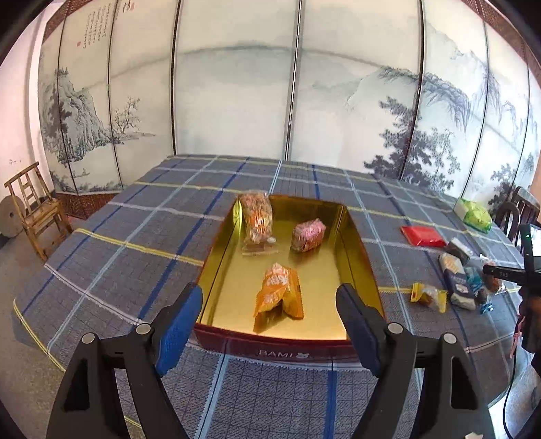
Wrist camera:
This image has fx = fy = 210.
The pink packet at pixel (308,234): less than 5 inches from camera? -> No.
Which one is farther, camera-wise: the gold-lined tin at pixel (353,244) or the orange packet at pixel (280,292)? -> The gold-lined tin, by depth.
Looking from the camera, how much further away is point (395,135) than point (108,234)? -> The gap is 15.7 inches.
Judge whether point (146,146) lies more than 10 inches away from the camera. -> Yes.
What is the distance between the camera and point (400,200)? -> Maybe 19.9 inches.
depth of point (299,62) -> Maybe 24.1 inches.
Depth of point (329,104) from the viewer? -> Around 27.1 inches.
